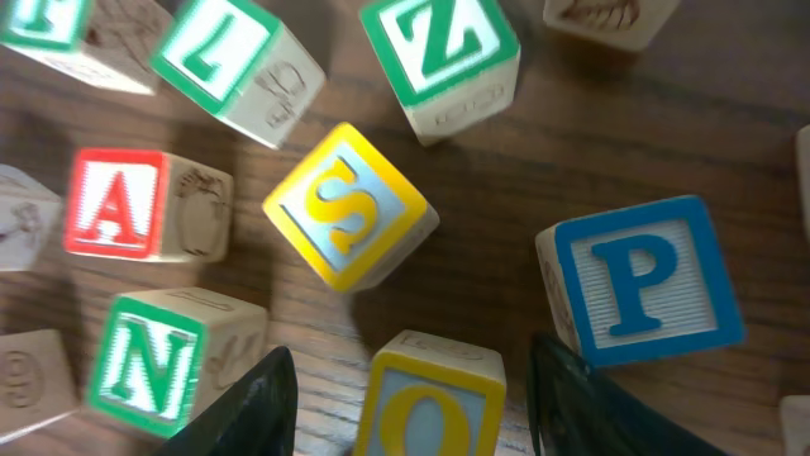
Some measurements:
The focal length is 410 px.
The distance separating the red-topped block @ (149,204) from the fingertips is 78 millimeters.
The sideways correction needed to align the end effector with the yellow block @ (439,373) is 9 millimeters to the right.
The distance from the fingertips to the green-edged cube @ (446,44) is 78 millimeters.
